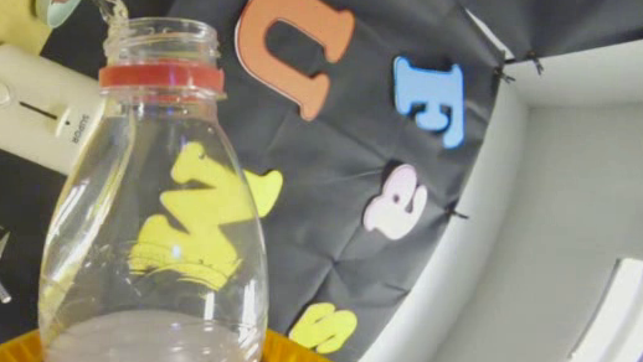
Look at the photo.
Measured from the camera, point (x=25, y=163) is 0.62 m away.
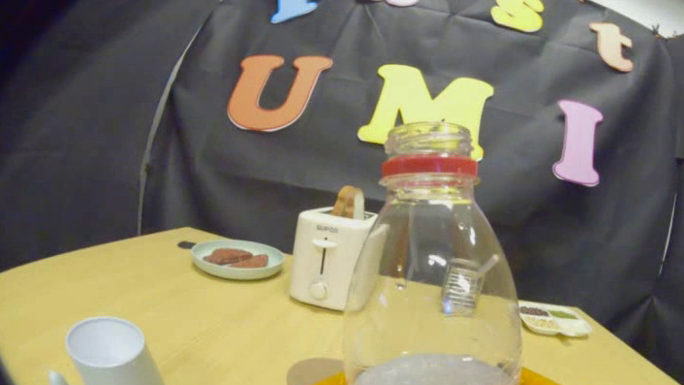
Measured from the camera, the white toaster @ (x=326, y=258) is 0.48 m away.
